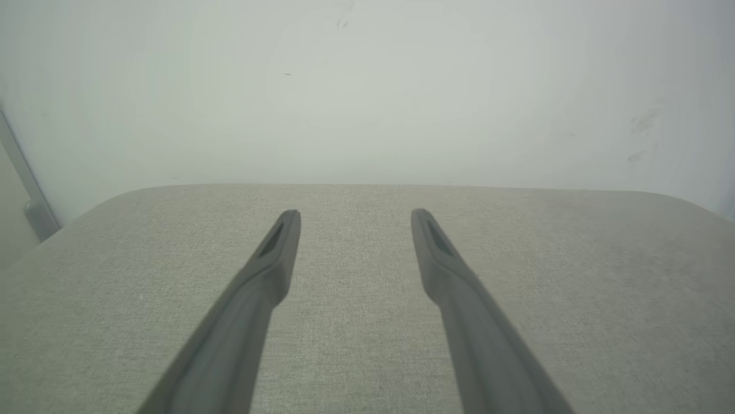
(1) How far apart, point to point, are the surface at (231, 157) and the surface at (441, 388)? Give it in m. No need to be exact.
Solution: Measured point to point, the surface at (231, 157) and the surface at (441, 388) are 0.61 m apart.
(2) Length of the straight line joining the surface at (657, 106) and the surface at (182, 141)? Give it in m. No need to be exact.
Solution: The surface at (657, 106) and the surface at (182, 141) are 1.08 m apart.
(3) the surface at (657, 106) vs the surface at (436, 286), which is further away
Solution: Comparing how far the surface at (657, 106) and the surface at (436, 286) are from the camera, the farther is the surface at (657, 106).
